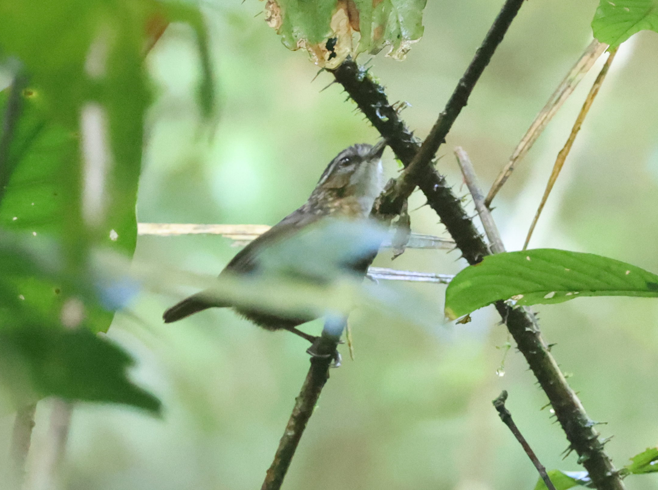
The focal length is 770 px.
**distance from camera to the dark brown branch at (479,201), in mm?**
371

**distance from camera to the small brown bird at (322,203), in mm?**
422

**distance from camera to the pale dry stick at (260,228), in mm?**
394

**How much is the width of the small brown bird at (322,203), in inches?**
1.9

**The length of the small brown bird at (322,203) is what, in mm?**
148

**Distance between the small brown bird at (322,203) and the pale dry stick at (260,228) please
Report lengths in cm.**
4.5

